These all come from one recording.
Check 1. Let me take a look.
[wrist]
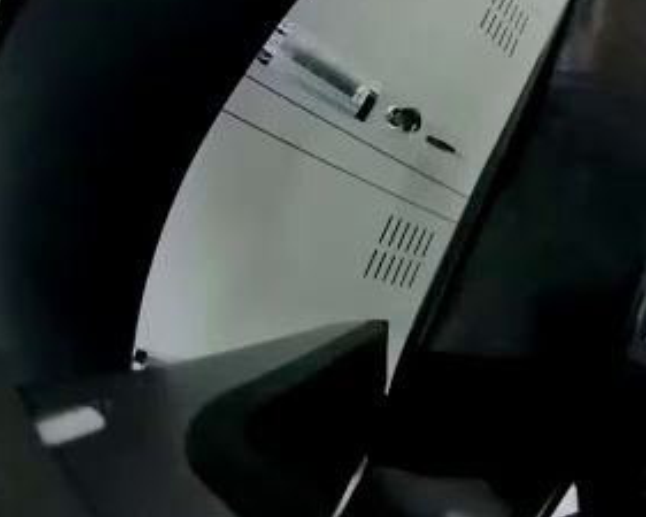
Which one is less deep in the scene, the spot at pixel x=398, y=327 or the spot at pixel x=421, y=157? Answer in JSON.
{"value": "spot at pixel x=421, y=157"}

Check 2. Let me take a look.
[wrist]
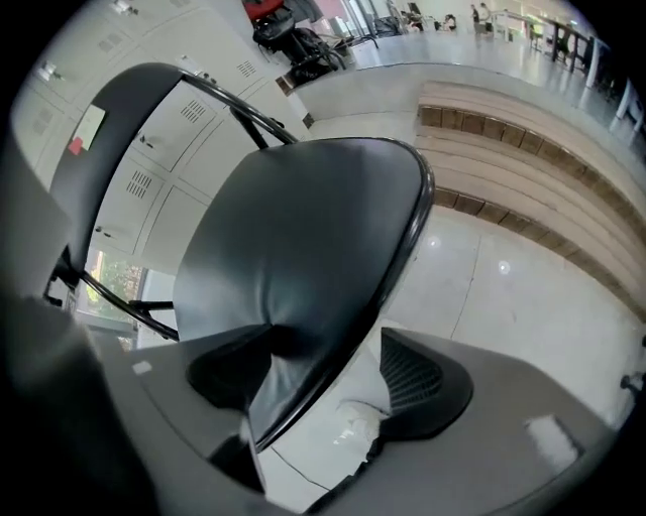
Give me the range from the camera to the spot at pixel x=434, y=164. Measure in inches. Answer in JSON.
{"value_in": 16.5}

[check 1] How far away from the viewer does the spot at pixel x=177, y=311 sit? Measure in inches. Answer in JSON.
{"value_in": 12.0}

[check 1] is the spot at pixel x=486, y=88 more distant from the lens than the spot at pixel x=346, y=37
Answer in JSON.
{"value": true}

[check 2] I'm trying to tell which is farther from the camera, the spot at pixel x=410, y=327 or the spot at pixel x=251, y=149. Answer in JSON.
{"value": "spot at pixel x=251, y=149"}

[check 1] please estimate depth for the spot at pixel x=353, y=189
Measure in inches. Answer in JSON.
{"value_in": 12.2}

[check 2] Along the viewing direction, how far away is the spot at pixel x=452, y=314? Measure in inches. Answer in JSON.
{"value_in": 14.2}

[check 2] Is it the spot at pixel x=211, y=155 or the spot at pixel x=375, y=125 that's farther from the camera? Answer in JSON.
{"value": "spot at pixel x=375, y=125"}

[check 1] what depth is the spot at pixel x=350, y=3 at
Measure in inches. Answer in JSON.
{"value_in": 9.7}

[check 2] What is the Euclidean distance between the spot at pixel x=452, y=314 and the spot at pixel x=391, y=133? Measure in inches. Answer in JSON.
{"value_in": 34.3}

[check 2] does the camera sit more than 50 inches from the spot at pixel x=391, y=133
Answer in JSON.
{"value": false}

